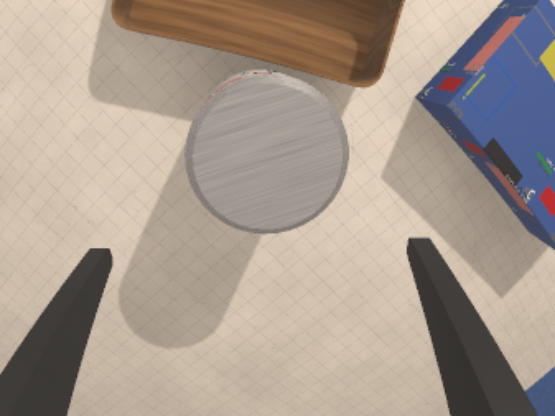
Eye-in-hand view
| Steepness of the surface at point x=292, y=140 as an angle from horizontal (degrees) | 0° |
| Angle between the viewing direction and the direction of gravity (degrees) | 21° |
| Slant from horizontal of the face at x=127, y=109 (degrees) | 0° |
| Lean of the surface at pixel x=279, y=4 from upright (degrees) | 90° |
